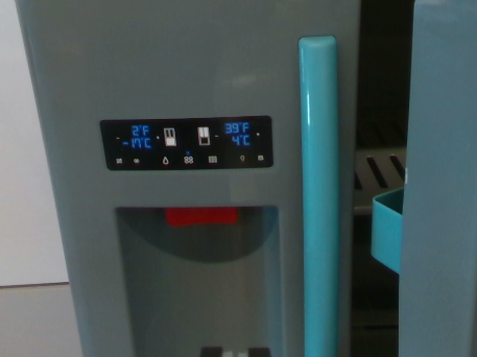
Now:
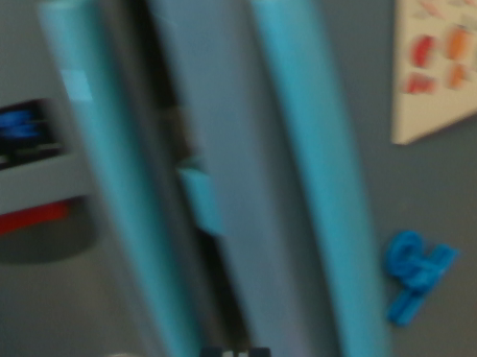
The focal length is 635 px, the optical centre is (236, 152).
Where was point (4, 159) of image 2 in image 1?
[217, 160]
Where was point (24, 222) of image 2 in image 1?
[201, 220]
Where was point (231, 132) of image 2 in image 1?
[457, 177]
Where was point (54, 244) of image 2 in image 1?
[216, 246]
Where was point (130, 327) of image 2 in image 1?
[256, 338]
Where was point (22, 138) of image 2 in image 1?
[240, 145]
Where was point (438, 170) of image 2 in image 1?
out of view
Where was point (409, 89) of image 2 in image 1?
out of view
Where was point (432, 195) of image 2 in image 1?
out of view
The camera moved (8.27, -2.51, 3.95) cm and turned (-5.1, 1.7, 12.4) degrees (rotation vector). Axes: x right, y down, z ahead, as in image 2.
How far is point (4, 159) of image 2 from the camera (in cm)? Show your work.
In image 1: (217, 160)
Lens distortion: small
Without the rotation = (217, 160) rotated by (5.1, -1.7, -12.4) degrees = (194, 110)
Parallax in x = 194 - 4 = 190 px
Pixels from centre = 194 - 236 = -42 px
Depth = (focal length * move right - pixels from centre * move ahead) / parallax = (635 * 8.27 - (-42) * 3.95) / 190 = (5251.45 - (-165.9)) / 190 = 5417.35 / 190 = 28.5 cm
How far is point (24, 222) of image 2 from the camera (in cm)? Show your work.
In image 1: (201, 220)
Lens distortion: small
Without the rotation = (201, 220) rotated by (5.1, -1.7, -12.4) degrees = (192, 172)
Parallax in x = 192 - 24 = 168 px
Pixels from centre = 192 - 236 = -44 px
Depth = (focal length * move right - pixels from centre * move ahead) / parallax = (635 * 8.27 - (-44) * 3.95) / 168 = (5251.45 - (-173.8)) / 168 = 5425.25 / 168 = 32.3 cm
